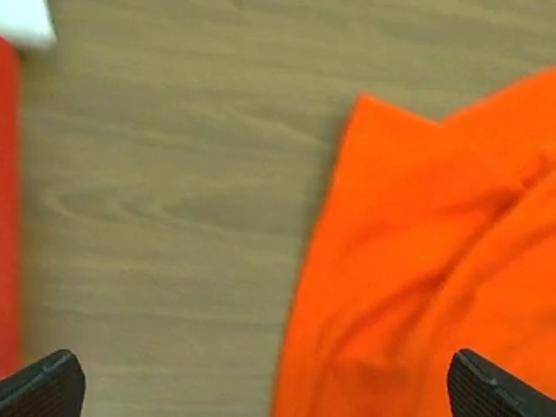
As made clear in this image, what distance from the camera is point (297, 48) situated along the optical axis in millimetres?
458

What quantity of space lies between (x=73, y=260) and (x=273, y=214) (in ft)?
0.38

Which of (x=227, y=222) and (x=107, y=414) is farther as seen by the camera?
(x=227, y=222)

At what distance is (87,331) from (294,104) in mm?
196

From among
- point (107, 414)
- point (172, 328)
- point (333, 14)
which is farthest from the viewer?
point (333, 14)

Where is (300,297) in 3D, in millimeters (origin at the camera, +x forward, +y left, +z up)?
(364, -13, -49)

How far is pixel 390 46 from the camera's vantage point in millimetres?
483

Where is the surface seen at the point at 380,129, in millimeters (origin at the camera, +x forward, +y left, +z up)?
(425, -65, 49)

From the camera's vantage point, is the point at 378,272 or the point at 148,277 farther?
the point at 378,272

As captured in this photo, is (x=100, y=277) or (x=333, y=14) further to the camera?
(x=333, y=14)

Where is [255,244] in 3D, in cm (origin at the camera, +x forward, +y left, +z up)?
(37.8, 1.3, -2.1)

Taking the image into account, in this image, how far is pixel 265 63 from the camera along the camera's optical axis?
444 mm

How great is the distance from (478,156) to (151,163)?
208 mm

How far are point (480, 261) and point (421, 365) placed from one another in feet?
0.26

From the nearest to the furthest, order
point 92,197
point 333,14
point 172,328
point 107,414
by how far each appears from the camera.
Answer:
point 107,414 < point 172,328 < point 92,197 < point 333,14

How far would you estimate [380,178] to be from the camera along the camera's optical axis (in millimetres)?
410

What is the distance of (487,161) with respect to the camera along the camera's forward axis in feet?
1.43

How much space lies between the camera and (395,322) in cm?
37.6

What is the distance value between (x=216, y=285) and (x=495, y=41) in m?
0.30

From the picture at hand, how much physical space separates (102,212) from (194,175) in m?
0.06

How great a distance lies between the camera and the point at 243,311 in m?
0.36

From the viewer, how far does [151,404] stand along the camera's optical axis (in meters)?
0.32

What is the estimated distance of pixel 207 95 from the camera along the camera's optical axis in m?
0.42
